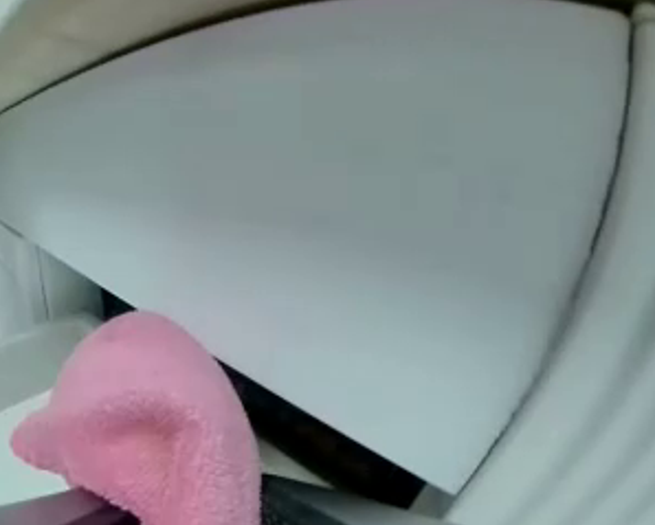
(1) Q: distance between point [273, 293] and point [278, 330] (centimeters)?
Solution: 0.9 cm.
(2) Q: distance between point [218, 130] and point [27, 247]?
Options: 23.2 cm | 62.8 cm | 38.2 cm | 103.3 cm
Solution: 23.2 cm
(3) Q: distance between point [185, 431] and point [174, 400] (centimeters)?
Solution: 0.8 cm.
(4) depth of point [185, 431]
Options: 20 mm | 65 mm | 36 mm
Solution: 65 mm
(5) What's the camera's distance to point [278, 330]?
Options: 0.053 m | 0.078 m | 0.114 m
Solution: 0.078 m
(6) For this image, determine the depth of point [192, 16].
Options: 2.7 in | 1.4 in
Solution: 2.7 in
